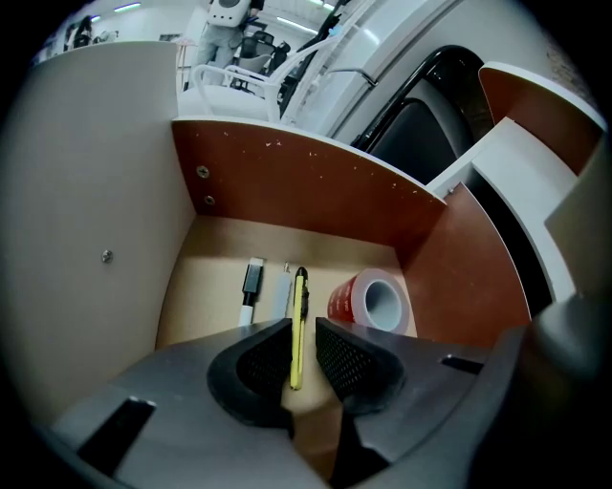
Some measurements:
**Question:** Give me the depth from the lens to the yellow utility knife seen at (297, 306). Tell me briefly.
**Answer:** 12.5 centimetres or so.

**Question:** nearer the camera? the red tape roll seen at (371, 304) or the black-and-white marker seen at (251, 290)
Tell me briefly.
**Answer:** The nearer one is the black-and-white marker.

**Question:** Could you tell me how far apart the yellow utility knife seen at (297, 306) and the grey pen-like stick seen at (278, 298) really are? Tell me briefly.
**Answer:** Just about 1.9 centimetres.

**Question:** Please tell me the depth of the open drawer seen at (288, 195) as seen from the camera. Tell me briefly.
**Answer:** Its depth is about 12.9 centimetres.

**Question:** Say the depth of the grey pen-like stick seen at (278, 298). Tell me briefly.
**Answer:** I'd estimate 12.7 centimetres.

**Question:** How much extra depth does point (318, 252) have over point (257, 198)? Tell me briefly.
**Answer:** Estimated 3.4 centimetres.

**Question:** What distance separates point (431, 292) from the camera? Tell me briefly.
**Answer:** Maybe 14.4 centimetres.

